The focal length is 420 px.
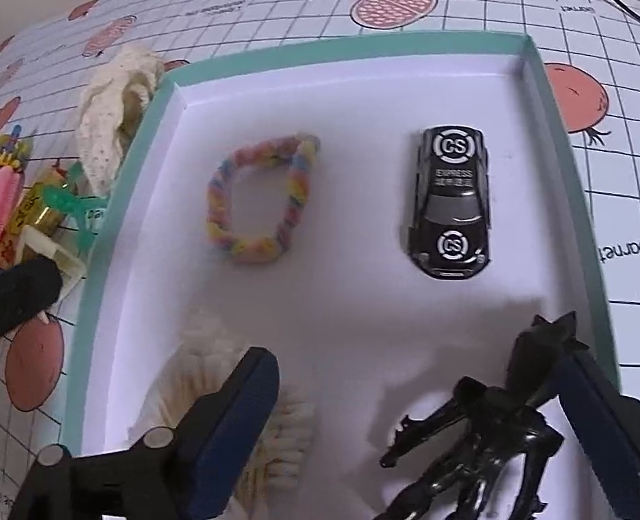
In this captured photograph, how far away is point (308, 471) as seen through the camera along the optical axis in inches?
6.15

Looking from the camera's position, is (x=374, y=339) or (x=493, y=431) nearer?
(x=493, y=431)

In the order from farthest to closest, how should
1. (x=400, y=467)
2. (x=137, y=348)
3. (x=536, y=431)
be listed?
1. (x=137, y=348)
2. (x=400, y=467)
3. (x=536, y=431)

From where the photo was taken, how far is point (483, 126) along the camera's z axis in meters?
0.200

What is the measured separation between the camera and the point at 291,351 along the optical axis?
0.586 feet

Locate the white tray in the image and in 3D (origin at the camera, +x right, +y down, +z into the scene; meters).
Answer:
(570, 181), at (0.111, -0.035, 0.161)

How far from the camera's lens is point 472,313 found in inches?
6.49

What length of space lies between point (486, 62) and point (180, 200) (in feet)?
0.631

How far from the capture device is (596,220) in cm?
16.8

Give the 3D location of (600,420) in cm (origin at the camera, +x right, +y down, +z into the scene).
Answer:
(5.9, 3.7, 7.2)

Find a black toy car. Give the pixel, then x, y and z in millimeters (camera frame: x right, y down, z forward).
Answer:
[451,205], at (53, -22, 162)

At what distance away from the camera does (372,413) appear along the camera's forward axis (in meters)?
0.160

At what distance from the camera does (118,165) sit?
23.7 centimetres

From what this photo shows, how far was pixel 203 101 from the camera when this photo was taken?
258mm

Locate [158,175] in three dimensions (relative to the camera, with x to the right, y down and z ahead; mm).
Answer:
(-100, -49, 240)

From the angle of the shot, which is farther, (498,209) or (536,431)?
(498,209)

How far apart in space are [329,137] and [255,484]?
173mm

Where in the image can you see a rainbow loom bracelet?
[261,197]

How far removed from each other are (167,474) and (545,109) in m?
0.216

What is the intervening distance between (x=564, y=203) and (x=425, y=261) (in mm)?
73
